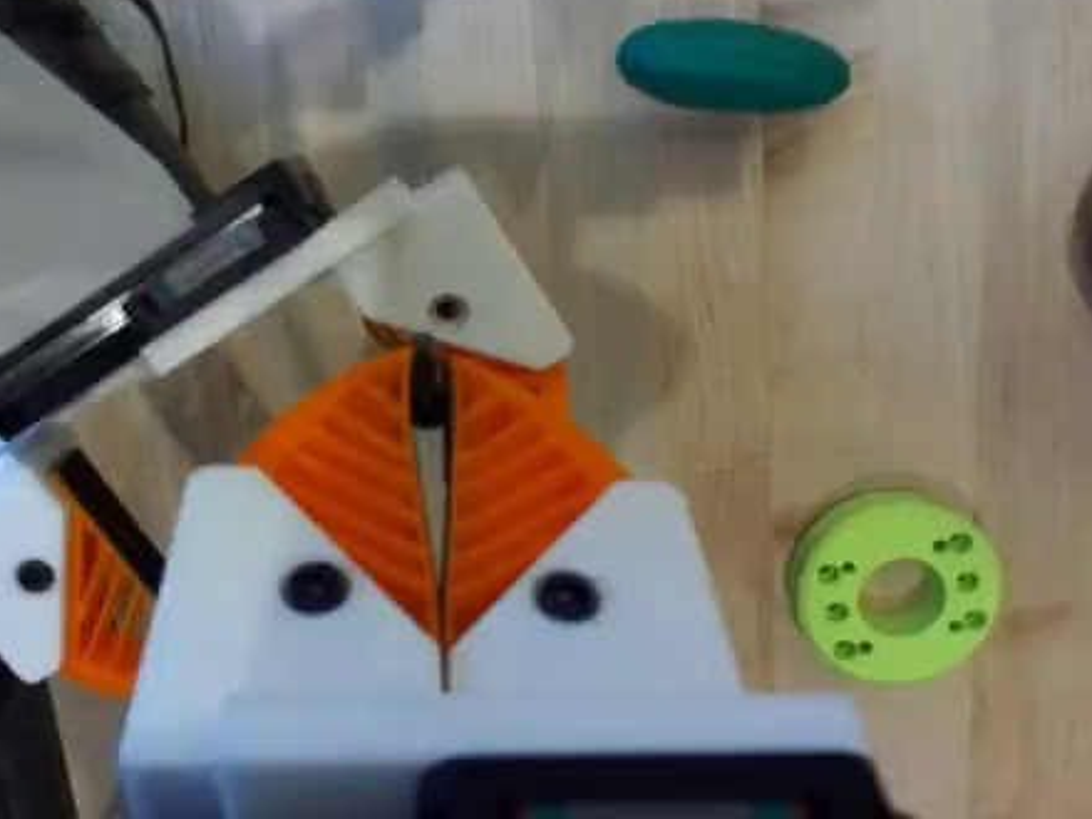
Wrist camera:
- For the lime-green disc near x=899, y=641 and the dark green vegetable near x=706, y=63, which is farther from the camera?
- the lime-green disc
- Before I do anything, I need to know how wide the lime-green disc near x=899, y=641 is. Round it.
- 9 centimeters
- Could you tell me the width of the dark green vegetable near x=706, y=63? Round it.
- 3 centimeters
